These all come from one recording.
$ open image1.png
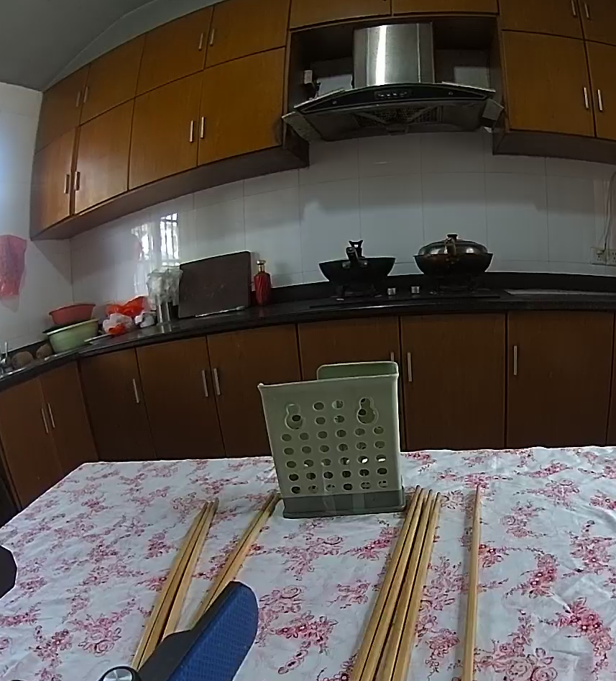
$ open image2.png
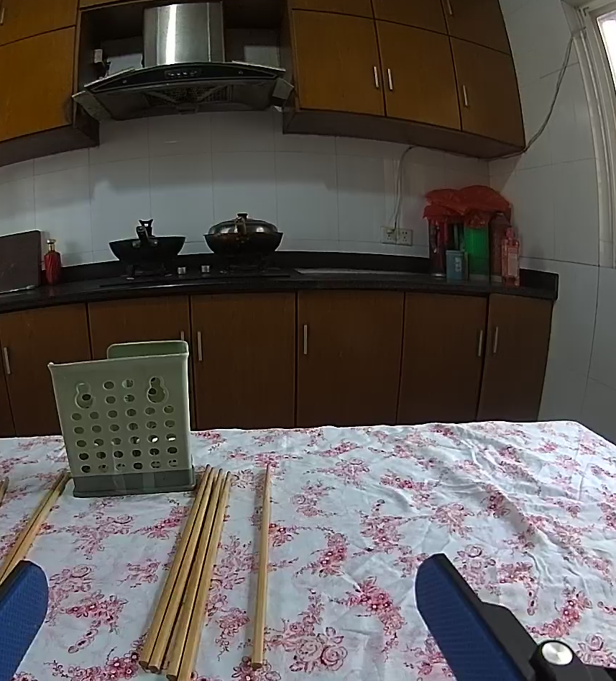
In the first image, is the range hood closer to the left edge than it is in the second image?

no

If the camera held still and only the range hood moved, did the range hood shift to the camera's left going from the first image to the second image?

yes

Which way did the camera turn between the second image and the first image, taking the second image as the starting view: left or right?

left

